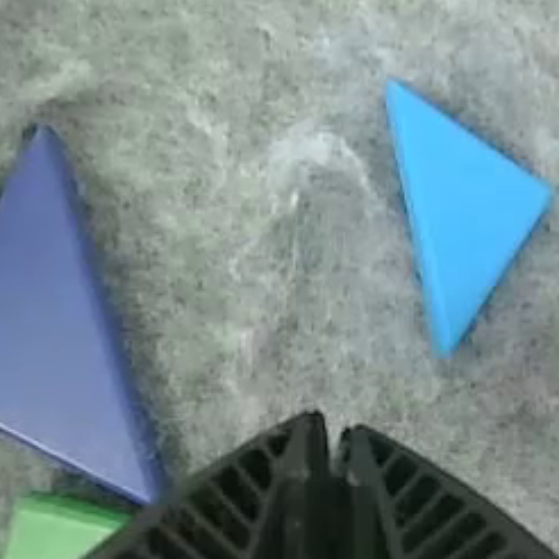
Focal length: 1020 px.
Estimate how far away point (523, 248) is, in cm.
18.3
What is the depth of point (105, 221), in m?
0.179
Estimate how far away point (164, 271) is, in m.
0.178
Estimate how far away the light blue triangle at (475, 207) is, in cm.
17.4
